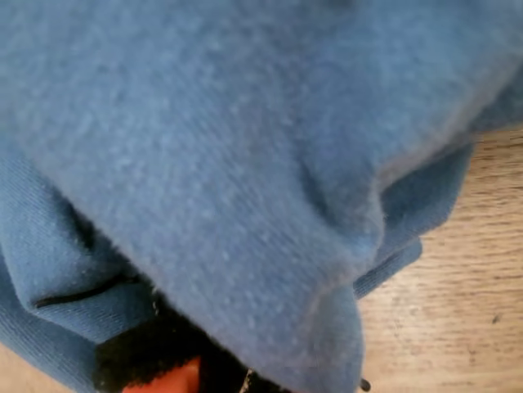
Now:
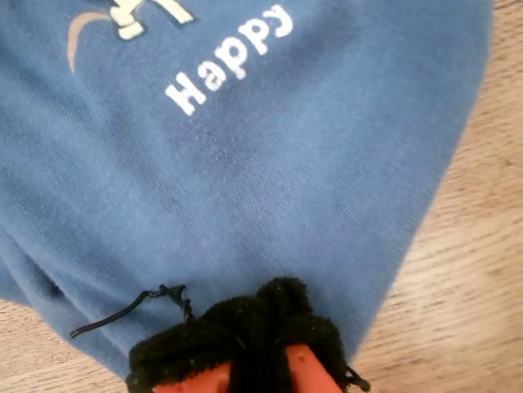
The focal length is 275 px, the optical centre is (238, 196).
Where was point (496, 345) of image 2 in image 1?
out of view
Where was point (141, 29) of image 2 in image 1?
out of view
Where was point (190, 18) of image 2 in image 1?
out of view
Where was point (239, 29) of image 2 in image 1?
out of view
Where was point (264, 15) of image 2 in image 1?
out of view
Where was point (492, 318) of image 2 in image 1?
out of view
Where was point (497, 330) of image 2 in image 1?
out of view
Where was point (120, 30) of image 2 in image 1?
out of view
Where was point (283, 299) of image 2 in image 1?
on the gripper
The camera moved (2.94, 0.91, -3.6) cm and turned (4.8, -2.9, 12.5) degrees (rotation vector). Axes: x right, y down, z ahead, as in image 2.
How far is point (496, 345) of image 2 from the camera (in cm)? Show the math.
Match in image 1: out of view, so can't triangulate
Depth by eye: about 9.4 cm
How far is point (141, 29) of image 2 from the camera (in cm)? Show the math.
Match in image 1: out of view, so can't triangulate
Depth by eye: about 11.1 cm
